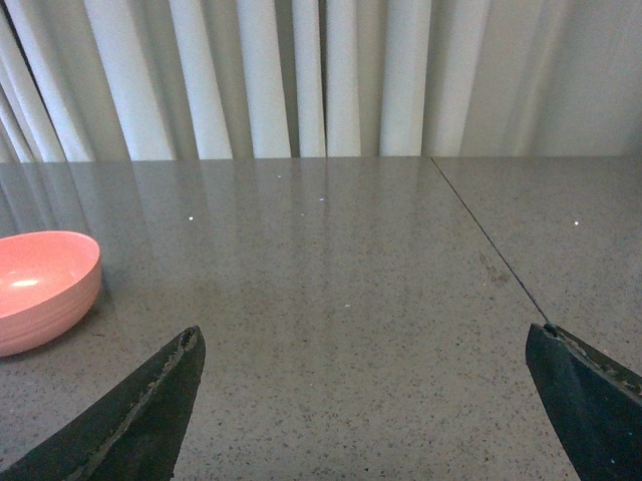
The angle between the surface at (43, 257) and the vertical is 25°.
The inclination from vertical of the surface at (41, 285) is 62°.
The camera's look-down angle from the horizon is 30°.
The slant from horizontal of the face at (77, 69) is 86°.
